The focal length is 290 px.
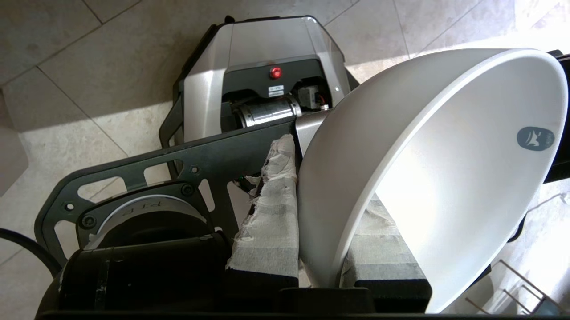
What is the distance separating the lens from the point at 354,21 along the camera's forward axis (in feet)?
3.373

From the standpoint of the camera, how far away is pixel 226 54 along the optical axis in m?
0.639

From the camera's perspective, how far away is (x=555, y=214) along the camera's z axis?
2.333m

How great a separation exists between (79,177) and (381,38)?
114.0 centimetres

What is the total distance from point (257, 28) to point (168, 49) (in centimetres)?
30.0

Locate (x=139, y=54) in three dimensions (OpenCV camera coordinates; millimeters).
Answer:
(-394, -296, 768)

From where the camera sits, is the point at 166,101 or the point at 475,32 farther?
the point at 475,32

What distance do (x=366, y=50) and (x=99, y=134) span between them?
940 millimetres

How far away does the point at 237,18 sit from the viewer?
855 millimetres

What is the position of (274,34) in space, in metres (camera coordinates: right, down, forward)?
(-0.027, -0.303, 0.673)

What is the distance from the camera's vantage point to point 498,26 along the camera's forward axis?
137.3 centimetres

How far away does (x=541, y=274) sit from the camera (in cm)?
251.7

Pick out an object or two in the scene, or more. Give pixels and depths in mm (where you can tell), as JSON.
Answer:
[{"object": "floor tiles", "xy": [103, 129], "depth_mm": 782}, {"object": "bowl", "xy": [445, 178]}]

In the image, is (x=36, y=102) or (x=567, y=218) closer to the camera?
(x=36, y=102)

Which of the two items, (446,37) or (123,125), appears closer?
(123,125)

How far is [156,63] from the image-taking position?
2.603 ft

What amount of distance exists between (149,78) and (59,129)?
0.263 meters

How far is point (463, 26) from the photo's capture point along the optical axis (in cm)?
126.9
